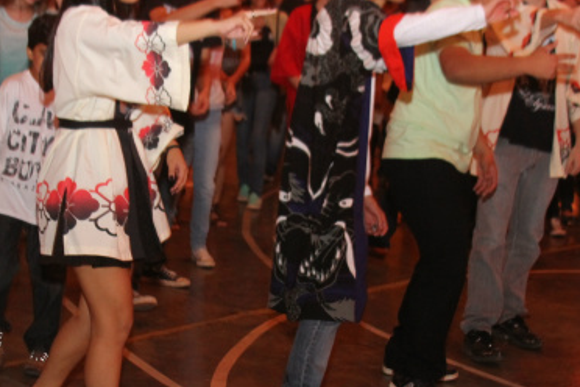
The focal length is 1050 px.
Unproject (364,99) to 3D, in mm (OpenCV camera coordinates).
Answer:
(276, -352, 3913)

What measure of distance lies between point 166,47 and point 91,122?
18.1 inches

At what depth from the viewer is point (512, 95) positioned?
5499 mm

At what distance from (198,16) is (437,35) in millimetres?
956

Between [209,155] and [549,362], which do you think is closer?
[549,362]

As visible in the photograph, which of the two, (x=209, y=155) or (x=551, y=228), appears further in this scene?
(x=551, y=228)

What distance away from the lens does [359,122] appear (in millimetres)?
3905

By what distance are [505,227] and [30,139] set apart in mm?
2469

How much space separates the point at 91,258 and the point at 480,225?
258 centimetres

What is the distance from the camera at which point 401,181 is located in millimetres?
4635

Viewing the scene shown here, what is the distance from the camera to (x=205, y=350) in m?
5.31

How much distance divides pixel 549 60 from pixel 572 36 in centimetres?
149

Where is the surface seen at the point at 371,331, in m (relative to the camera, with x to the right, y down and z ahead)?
(0.45, 0.76, 5.85)

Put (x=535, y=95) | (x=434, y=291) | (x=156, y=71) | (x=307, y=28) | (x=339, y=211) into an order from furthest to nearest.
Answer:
(x=307, y=28) > (x=535, y=95) > (x=434, y=291) > (x=339, y=211) > (x=156, y=71)

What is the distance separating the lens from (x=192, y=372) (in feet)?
16.3

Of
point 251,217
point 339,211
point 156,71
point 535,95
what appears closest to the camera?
point 156,71

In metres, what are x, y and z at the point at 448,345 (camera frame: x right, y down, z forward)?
(0.85, 0.82, 5.73)

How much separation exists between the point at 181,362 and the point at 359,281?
4.79 ft

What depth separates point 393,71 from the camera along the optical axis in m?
3.77

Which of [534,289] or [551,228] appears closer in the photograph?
[534,289]

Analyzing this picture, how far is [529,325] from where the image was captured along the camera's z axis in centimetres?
629

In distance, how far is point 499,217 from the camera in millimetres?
5480

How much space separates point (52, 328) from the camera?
479 centimetres
